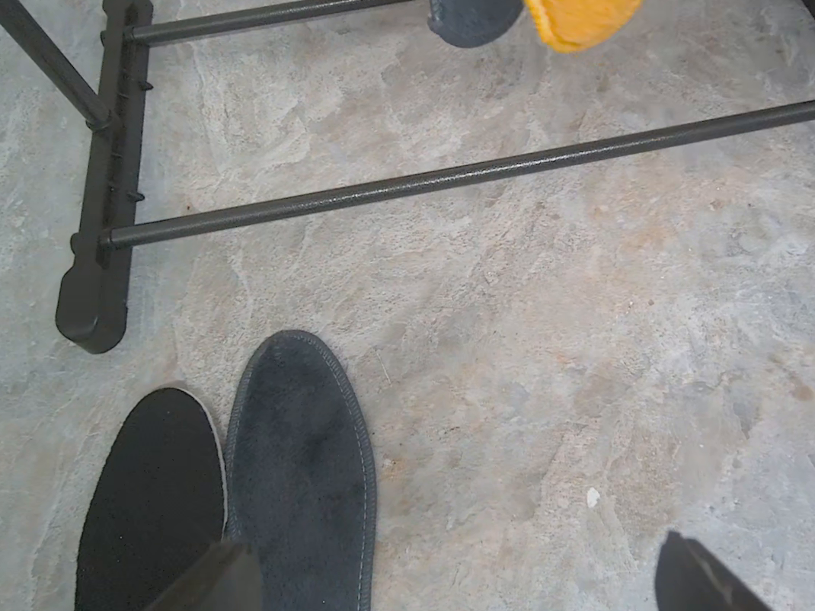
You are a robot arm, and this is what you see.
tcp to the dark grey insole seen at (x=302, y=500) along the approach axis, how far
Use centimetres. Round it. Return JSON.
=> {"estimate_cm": 13}
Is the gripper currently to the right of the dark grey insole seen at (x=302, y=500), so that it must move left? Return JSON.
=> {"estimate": true}
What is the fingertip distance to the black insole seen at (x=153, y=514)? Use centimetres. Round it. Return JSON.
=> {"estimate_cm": 25}
